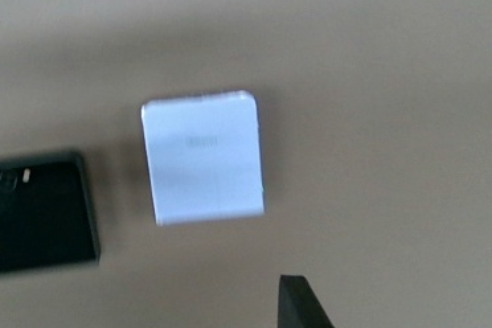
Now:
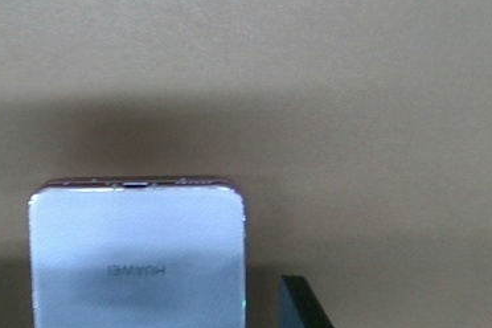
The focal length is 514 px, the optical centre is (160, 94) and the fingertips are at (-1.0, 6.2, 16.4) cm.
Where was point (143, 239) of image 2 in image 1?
[203, 125]
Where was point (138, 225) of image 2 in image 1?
[200, 118]
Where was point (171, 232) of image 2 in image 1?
[218, 120]
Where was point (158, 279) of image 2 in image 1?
[213, 145]
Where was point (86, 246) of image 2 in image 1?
[174, 132]
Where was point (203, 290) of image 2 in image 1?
[237, 148]
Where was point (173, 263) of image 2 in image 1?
[220, 136]
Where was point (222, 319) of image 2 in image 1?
[249, 163]
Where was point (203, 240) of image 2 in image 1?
[235, 122]
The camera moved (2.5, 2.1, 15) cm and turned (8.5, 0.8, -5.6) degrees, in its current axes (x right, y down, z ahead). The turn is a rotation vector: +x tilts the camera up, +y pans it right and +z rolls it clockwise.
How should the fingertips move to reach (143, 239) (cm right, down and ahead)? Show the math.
Same point in image 1: (203, 125)
Lens distortion: small
With the camera's turn undone = (203, 125) rotated by (-8.5, -0.8, 5.6) degrees = (190, 206)
Shift in x = 190 - 143 = 47 px
Pixels from centre = 190 - 160 = 30 px
Depth = (focal length × move right - pixels from centre × move ahead) / shift = (514 × 2.5 - 30 × 15) / 47 = (1285 - 450) / 47 = 835 / 47 = 17.8 cm
Right of the camera = (x - centre x) × depth / focal length = (143 - 160) × 17.8 / 514 = -0.6 cm
Down from the camera = (y - centre y) × depth / focal length = (239 - 94) × 17.8 / 514 = 5.0 cm
From the fingertips = (right, down, depth) - fingertips = (-0.6, 5.0, 17.8) - (-1.0, 6.2, 16.4) = (0.4, -1.2, 1.4) cm
If I closed now, would that point be between the fingertips? maybe
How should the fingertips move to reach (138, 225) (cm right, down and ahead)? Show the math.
Same point in image 1: (200, 118)
Lens distortion: small
With the camera's turn undone = (200, 118) rotated by (-8.5, -0.8, 5.6) degrees = (187, 199)
Shift in x = 187 - 138 = 49 px
Pixels from centre = 187 - 160 = 27 px
Depth = (focal length × move right - pixels from centre × move ahead) / shift = (514 × 2.5 - 27 × 15) / 49 = (1285 - 405) / 49 = 880 / 49 = 18.0 cm
Right of the camera = (x - centre x) × depth / focal length = (138 - 160) × 18.0 / 514 = -0.8 cm
Down from the camera = (y - centre y) × depth / focal length = (225 - 94) × 18.0 / 514 = 4.6 cm
From the fingertips = (right, down, depth) - fingertips = (-0.8, 4.6, 18.0) - (-1.0, 6.2, 16.4) = (0.2, -1.6, 1.6) cm
If I closed now, would that point be between the fingertips? no
